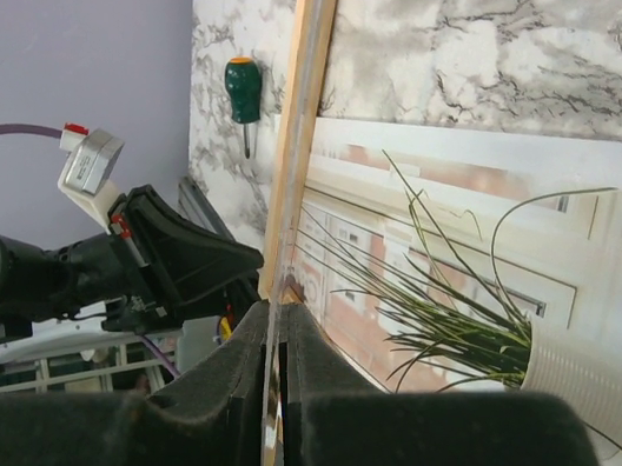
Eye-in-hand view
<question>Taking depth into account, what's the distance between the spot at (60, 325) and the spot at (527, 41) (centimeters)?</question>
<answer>54.0</answer>
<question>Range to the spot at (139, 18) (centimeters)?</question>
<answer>67.7</answer>
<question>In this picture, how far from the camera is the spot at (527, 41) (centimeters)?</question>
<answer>20.0</answer>
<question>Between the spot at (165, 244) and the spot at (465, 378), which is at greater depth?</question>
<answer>spot at (165, 244)</answer>
